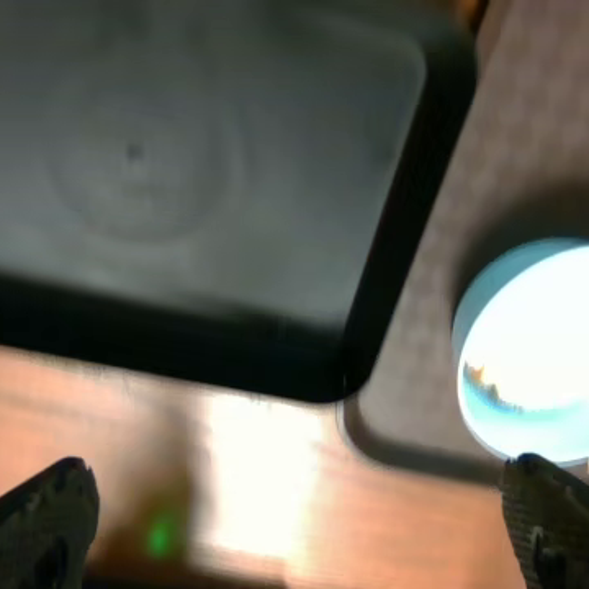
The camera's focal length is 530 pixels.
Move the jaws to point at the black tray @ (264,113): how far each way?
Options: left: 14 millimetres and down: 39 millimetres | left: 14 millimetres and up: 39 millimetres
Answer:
left: 14 millimetres and up: 39 millimetres
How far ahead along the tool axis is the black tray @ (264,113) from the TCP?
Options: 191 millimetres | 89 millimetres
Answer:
191 millimetres
